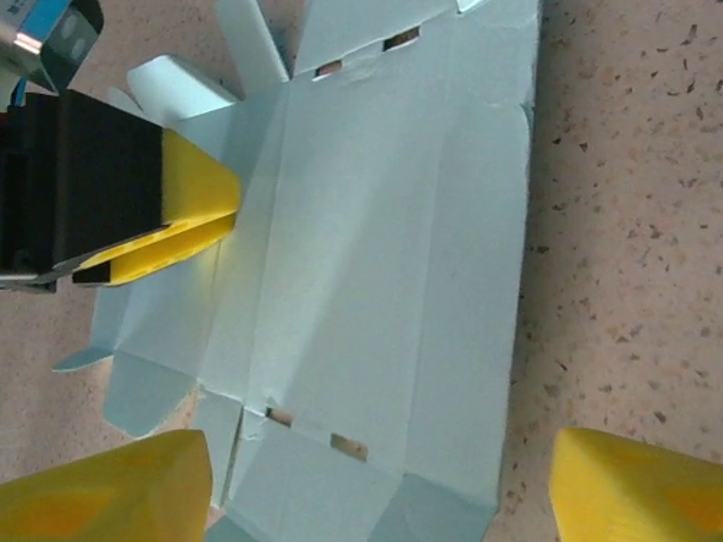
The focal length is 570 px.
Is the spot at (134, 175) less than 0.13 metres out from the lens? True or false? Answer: false
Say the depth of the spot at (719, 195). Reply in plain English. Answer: The spot at (719, 195) sits 0.131 metres from the camera.
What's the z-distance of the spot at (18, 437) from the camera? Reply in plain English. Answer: The spot at (18, 437) is at a depth of 0.451 metres.
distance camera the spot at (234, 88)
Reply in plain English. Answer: The spot at (234, 88) lies at roughly 0.297 metres from the camera.
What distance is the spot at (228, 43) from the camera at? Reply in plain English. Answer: The estimated depth of the spot at (228, 43) from the camera is 0.284 metres.
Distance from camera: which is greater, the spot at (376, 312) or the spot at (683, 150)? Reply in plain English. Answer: Between the spot at (683, 150) and the spot at (376, 312), the one that lies farther from the camera is the spot at (376, 312).
